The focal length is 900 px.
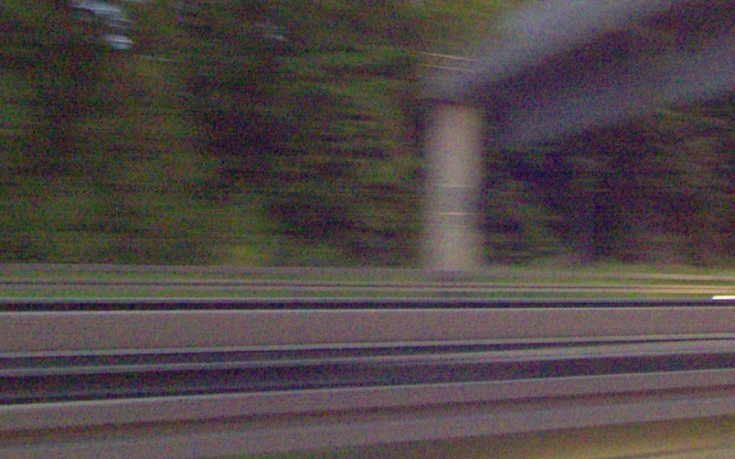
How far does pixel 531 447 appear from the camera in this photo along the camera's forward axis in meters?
6.00

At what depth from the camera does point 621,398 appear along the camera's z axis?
569cm

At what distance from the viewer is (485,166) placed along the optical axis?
4906 cm

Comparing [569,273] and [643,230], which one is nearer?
[569,273]

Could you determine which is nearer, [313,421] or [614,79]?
[313,421]

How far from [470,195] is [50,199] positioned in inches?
684

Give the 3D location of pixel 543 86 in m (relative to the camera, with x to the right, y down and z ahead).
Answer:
(5.58, -4.33, 28.00)

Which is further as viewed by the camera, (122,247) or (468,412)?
(122,247)

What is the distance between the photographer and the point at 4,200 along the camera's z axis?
35.8 m

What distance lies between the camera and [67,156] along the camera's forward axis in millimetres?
44405

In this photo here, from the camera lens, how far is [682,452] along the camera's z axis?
637 centimetres

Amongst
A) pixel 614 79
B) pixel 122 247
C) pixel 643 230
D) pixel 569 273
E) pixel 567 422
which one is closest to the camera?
pixel 567 422

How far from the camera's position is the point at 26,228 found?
119 feet

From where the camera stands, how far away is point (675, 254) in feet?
162

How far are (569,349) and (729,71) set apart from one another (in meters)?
15.2

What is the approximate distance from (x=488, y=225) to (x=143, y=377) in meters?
40.4

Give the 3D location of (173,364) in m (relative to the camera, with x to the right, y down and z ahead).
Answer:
(-1.35, 0.93, 6.66)

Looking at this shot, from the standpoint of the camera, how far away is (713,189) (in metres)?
51.5

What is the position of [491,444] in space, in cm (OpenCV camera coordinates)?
(83, 138, 588)

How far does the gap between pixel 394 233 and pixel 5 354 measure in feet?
127

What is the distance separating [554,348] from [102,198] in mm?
32232

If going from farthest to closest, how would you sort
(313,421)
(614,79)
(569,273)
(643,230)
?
(643,230) → (569,273) → (614,79) → (313,421)

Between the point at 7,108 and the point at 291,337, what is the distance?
34.3 m
